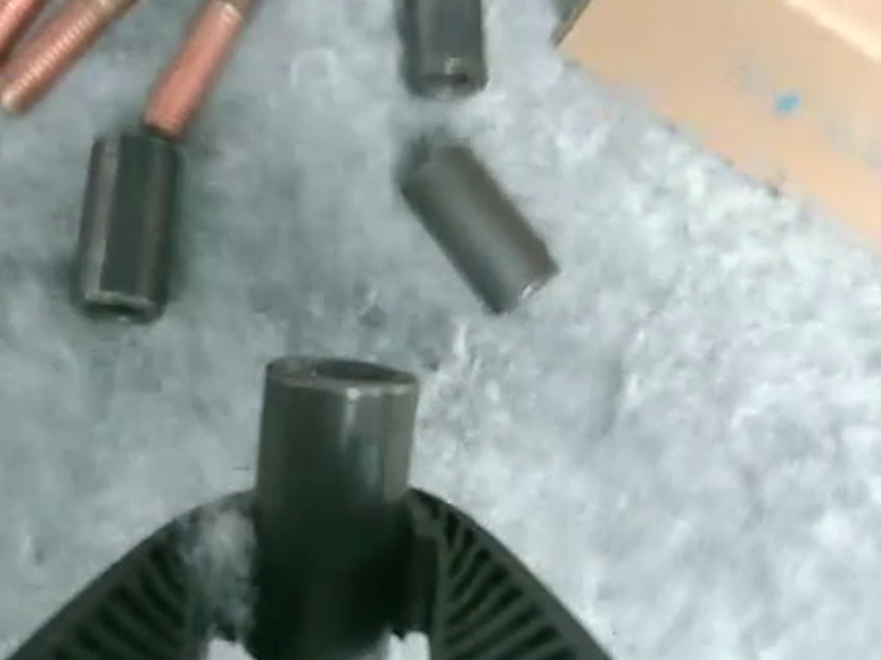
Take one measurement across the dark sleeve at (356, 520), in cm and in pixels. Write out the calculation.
Physical size ≈ 1.9 cm
Edge pixels: (257, 513), (410, 524)
Size in pixels = √((410 - 257)² + (524 - 513)²) = 153 px
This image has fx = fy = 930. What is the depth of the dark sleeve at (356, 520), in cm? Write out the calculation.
Distance from the camera = focal length · physical size / size in pixels = 930 · 1.9 / 153 = 11.5 cm
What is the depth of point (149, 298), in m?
0.175
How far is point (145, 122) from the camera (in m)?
0.191
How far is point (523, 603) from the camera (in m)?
0.102
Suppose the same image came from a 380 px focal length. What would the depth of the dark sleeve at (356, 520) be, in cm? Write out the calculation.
Distance from the camera = focal length · physical size / size in pixels = 380 · 1.9 / 153 = 4.7 cm
